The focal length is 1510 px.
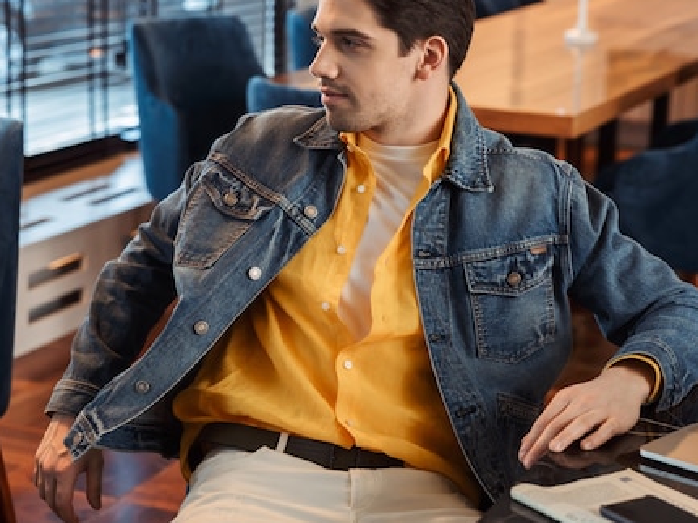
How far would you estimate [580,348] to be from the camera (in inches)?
172

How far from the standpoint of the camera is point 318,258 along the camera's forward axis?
73.8 inches

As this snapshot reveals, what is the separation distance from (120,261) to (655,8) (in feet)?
15.1

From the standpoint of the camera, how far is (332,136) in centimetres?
191

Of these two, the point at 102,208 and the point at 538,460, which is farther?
the point at 102,208

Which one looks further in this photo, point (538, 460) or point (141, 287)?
point (141, 287)

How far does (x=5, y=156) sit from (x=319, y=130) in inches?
37.1

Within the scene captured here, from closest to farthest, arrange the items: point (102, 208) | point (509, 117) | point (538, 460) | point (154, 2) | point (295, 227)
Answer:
1. point (538, 460)
2. point (295, 227)
3. point (509, 117)
4. point (102, 208)
5. point (154, 2)

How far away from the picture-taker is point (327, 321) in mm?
1850

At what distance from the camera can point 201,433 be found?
189 cm

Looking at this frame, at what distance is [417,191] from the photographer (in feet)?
6.21

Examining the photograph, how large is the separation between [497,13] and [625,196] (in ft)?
9.18

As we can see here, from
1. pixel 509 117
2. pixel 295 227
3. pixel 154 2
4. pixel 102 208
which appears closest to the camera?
pixel 295 227

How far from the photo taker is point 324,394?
184 cm

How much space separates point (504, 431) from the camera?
1797 mm

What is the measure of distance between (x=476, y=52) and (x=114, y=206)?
123cm

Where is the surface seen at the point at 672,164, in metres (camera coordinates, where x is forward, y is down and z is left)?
(3.86, -0.25, -0.82)

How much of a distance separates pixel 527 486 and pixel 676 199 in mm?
2535

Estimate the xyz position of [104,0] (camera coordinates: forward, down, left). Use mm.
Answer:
(5057, -873, 818)

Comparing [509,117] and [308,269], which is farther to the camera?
[509,117]

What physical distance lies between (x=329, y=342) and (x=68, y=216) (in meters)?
2.62

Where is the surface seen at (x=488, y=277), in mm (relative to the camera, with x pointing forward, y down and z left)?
(1814, 19, -167)

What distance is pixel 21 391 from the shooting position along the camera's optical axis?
384 centimetres
